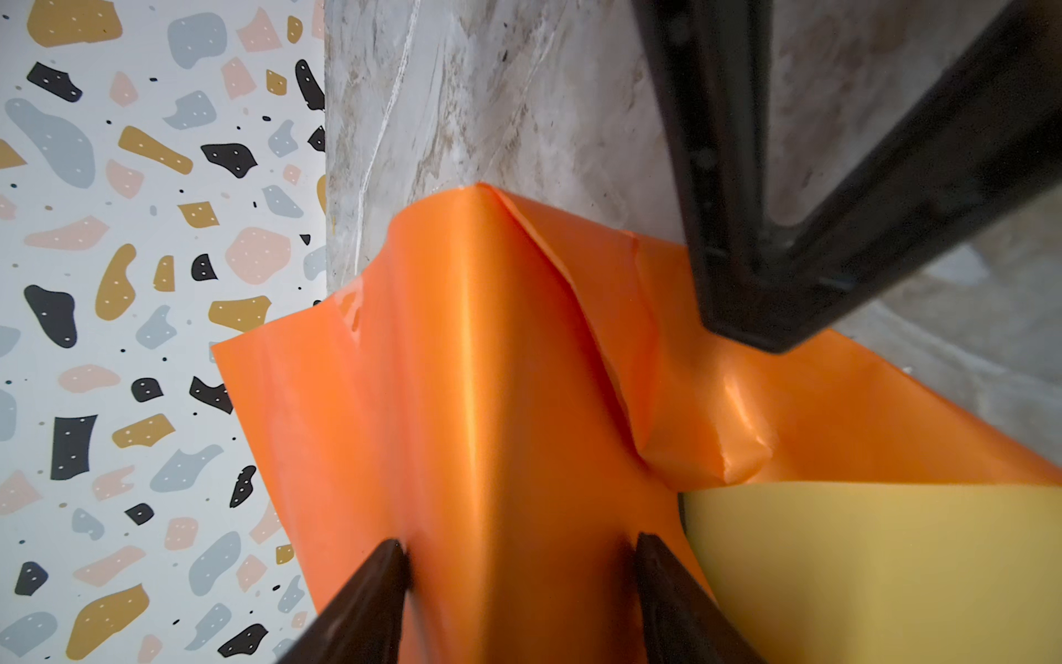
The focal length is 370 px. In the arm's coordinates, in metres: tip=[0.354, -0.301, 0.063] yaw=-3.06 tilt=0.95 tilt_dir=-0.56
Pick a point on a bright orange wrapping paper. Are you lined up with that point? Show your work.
Bright orange wrapping paper: pixel (492, 406)
Spot straight below the gripper: (525, 556)
Gap right in the picture ≈ 0.019 m (measured parallel to the ground, though from here the point appears left of the landing spot)
Gap up in the picture ≈ 0.039 m
Picture right, in the arm's axes = (cos(yaw), sin(yaw)) = (cos(-3.06), sin(-3.06)) = (-0.997, -0.082)
Picture up, in the arm's axes = (-sin(yaw), cos(yaw)) = (0.082, -0.997)
Move = gap right · picture right + gap up · picture up = 0.019 · (-0.997, -0.082) + 0.039 · (0.082, -0.997) = (-0.016, -0.040) m
New position = tip + move = (0.354, -0.301) + (-0.016, -0.040) = (0.338, -0.341) m
Length of the move = √((-0.016)² + (-0.040)²) = 0.043 m
Lined up (within 0.02 m)? 0.043 ≥ 0.02, so no
